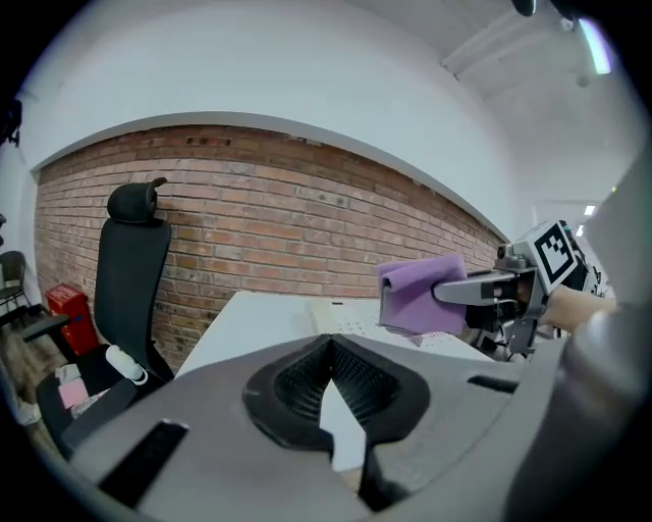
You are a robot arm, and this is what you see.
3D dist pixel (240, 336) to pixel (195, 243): 467 mm
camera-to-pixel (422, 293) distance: 189 mm
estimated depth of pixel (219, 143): 485 mm
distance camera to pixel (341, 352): 93 mm
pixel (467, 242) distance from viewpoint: 1015 mm
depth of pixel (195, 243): 525 mm
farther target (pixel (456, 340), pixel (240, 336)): Pixel (456, 340)
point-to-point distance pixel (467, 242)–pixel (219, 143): 1739 mm
